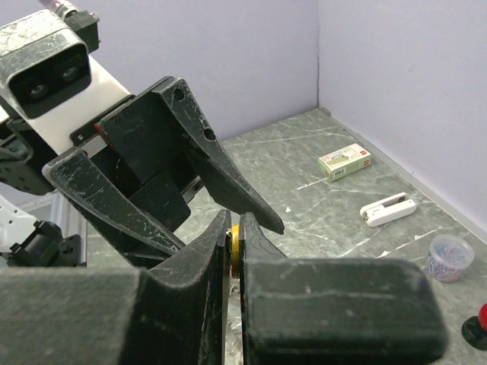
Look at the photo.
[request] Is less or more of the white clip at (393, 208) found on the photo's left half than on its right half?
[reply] less
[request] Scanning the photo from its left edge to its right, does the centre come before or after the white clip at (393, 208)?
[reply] before
